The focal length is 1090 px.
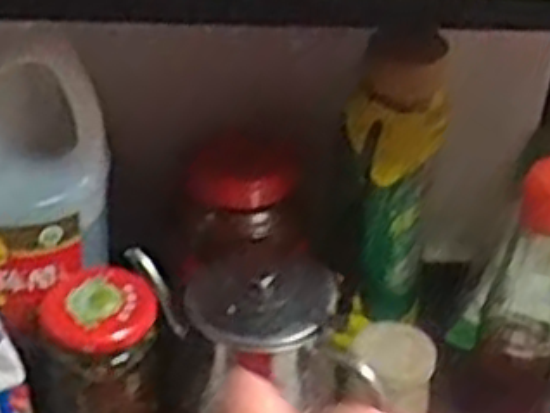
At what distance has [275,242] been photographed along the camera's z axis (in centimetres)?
72.5

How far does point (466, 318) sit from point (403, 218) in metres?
0.14

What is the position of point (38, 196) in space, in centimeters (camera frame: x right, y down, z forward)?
(-14.8, -0.7, 67.6)

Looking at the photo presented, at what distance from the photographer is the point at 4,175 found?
0.66 m

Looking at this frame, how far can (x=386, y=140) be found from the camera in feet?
2.35

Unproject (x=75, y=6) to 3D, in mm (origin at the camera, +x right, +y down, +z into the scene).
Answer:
(-102, -102, 553)

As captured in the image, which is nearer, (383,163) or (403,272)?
(383,163)

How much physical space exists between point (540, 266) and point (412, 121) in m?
0.12

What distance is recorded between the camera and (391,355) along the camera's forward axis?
2.396 ft

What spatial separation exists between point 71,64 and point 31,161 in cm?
6.9

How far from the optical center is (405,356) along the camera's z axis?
730 millimetres

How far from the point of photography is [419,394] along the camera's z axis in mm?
728

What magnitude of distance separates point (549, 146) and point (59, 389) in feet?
1.30

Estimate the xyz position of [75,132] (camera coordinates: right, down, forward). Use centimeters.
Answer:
(-12.4, -4.6, 66.9)

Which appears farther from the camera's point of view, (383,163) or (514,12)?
(383,163)

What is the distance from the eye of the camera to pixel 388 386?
0.73 metres

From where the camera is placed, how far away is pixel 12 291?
2.309 ft

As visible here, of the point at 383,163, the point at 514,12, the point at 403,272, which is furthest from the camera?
the point at 403,272

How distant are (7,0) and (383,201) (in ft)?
0.95

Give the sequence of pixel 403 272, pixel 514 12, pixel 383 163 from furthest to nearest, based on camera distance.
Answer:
pixel 403 272 → pixel 383 163 → pixel 514 12

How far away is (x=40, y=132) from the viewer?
0.66m

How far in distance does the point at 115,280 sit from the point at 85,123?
0.10 metres
